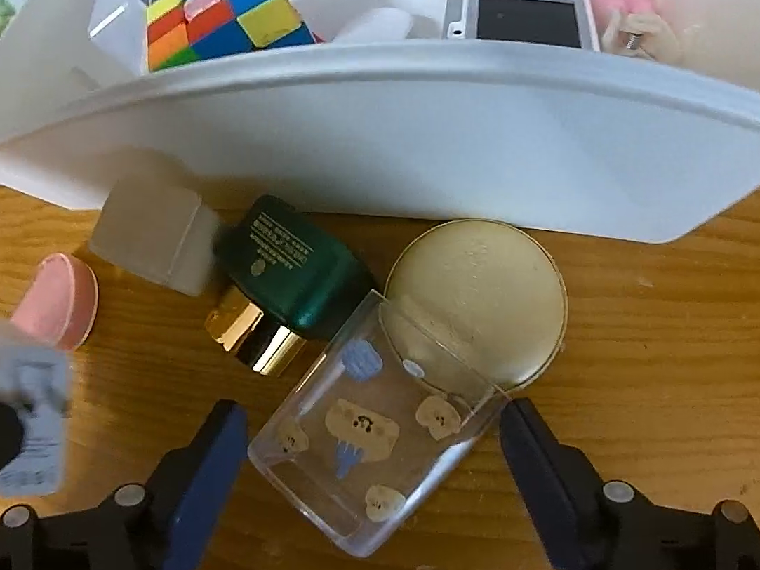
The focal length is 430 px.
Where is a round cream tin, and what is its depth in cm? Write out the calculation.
Location: (481, 301)
Edge pixels: (416, 238), (561, 346)
Apparent size = √((561 - 416)² + (346 - 238)²) = 181 px
Real size ≈ 5.2 cm
Depth = focal length × real size / apparent size = 430 × 5.2 / 181 = 12.4 cm
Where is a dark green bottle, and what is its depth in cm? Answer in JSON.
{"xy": [292, 273], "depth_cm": 10.9}
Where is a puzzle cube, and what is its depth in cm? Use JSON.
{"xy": [222, 6], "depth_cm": 12.2}
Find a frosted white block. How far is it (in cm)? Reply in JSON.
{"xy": [155, 231], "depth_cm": 10.1}
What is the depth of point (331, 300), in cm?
11.1
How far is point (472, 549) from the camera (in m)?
0.117
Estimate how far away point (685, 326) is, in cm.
11.6
